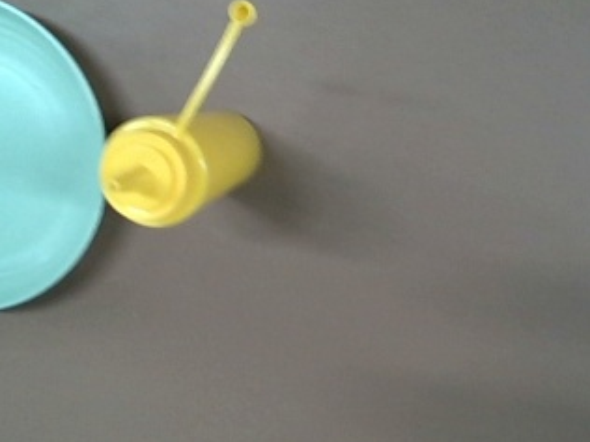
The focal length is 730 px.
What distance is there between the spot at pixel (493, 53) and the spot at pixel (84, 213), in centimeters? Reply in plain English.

My estimate is 26.3 centimeters.

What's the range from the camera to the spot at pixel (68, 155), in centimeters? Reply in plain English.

Estimated at 45.0 centimeters.

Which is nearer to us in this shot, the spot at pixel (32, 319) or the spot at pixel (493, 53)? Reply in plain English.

The spot at pixel (493, 53), by the look of it.

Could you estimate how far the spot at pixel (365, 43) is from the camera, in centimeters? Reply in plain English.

Its depth is about 42.4 centimeters.

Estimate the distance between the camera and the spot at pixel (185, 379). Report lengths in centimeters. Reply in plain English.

Close to 47.6 centimeters.

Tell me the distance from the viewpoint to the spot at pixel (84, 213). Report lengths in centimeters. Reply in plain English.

The camera is 44.8 centimeters from the spot at pixel (84, 213).

